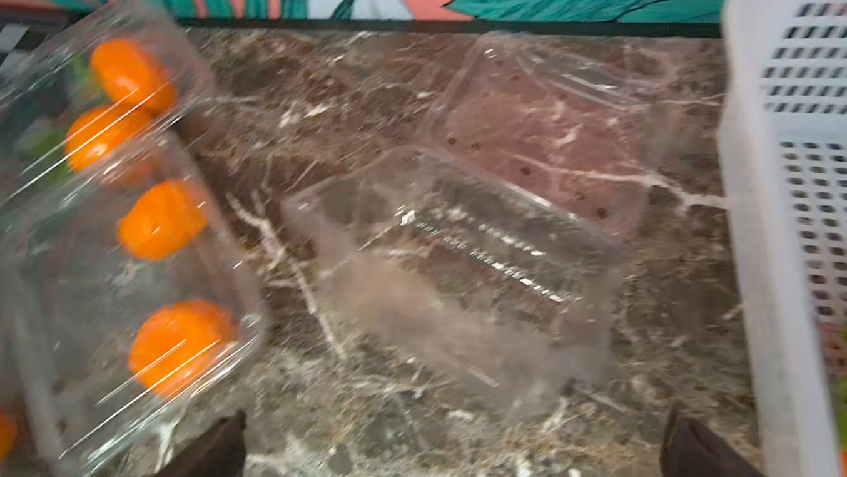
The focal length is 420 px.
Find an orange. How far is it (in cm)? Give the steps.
Pixel: (185, 335)
Opposite edges: (152, 315), (207, 370)
Span in the image = √((207 − 152)² + (370 − 315)²) = 78 px
Actual span ≈ 5.1 cm
Distance = focal length × actual span ÷ span in the image = 420 × 5.1 ÷ 78 = 27.5 cm
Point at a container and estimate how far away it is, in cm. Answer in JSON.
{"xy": [89, 295], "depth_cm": 33.1}
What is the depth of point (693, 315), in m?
0.28
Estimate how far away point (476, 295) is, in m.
0.30
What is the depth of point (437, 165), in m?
0.34
